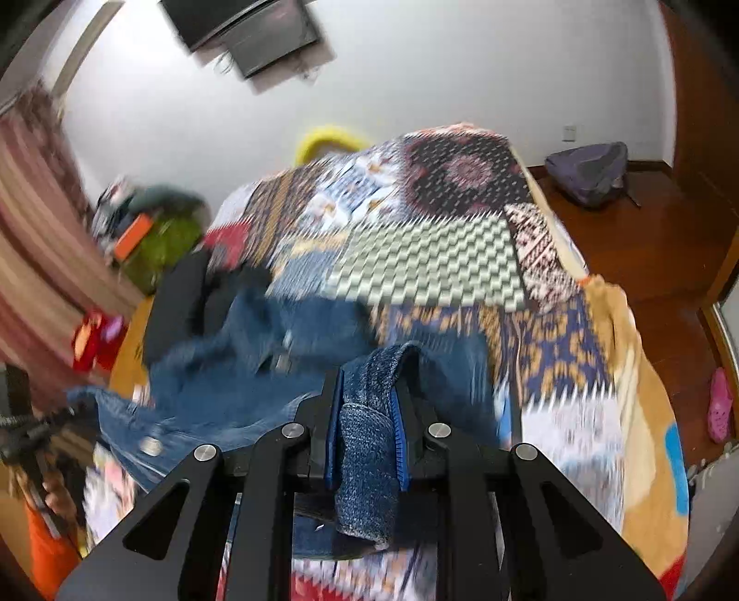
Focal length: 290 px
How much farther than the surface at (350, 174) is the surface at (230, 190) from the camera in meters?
0.892 meters.

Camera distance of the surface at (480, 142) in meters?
0.509 meters.

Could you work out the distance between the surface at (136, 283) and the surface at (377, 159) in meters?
1.709 meters.

